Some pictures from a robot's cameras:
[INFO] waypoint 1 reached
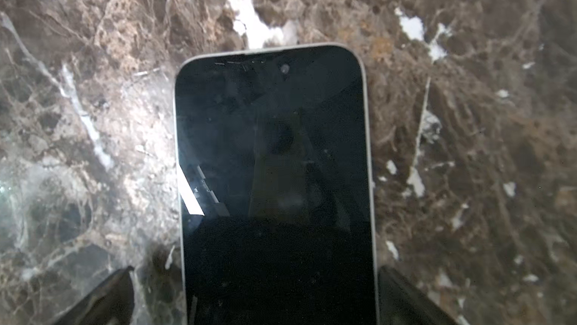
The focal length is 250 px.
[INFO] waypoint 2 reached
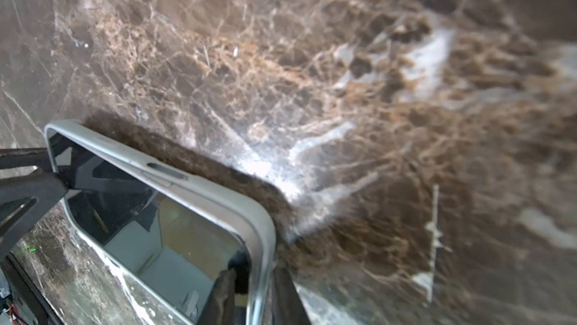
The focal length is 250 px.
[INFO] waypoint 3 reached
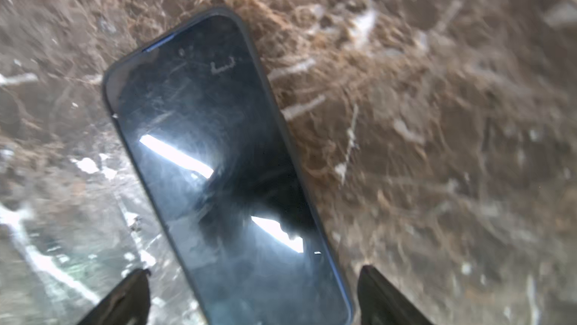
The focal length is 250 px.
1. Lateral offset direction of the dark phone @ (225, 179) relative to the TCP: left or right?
left
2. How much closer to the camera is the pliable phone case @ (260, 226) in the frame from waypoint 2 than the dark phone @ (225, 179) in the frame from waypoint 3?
0.9 inches
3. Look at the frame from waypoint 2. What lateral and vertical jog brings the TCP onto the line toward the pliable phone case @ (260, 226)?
right 0.1 inches, up 0.8 inches
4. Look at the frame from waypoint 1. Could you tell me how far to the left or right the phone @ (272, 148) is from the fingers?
right 0.3 inches
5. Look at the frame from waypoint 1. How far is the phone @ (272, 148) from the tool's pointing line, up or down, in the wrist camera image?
up 1.5 inches
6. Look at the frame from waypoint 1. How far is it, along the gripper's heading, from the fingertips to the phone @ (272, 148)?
1.1 inches
